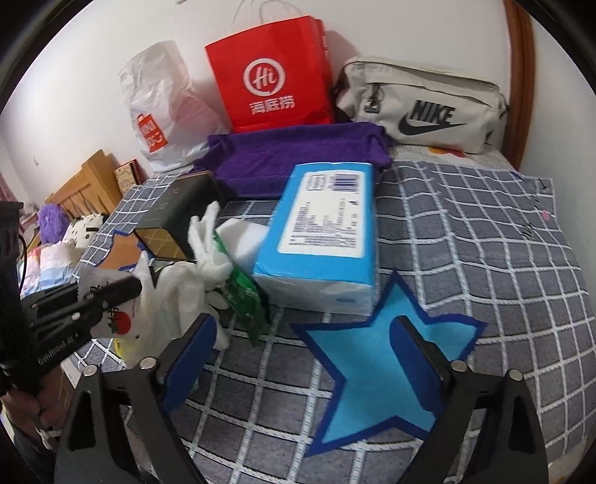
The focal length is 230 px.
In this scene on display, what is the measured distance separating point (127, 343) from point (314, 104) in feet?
1.57

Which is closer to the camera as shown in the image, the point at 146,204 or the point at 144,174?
the point at 146,204

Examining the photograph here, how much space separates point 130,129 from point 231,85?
55.2 centimetres

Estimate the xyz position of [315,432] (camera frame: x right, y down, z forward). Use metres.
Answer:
(0.009, 0.130, 0.130)

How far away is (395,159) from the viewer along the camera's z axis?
34.7cm

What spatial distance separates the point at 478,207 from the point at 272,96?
42.0 centimetres

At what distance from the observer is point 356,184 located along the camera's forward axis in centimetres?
21.2

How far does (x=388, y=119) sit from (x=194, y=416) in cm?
51.3

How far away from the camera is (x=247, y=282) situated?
0.17 meters

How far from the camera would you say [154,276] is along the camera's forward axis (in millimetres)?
176

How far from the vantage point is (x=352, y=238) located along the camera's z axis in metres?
0.17

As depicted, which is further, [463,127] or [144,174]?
[144,174]

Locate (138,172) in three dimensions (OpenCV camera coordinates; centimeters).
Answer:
(-69.4, -34.2, 74.1)

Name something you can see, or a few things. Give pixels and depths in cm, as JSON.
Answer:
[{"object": "grey Nike pouch", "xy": [421, 108], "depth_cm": 31.6}, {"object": "red fruit", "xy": [119, 316], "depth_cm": 13.3}, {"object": "blue tissue pack", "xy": [324, 230], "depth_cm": 18.1}, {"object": "checked bedcover", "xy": [484, 241], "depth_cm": 20.1}]

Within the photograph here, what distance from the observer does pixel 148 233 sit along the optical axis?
0.790ft

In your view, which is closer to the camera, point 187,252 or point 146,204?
point 187,252

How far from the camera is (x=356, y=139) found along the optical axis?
1.239ft

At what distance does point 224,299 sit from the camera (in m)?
0.20
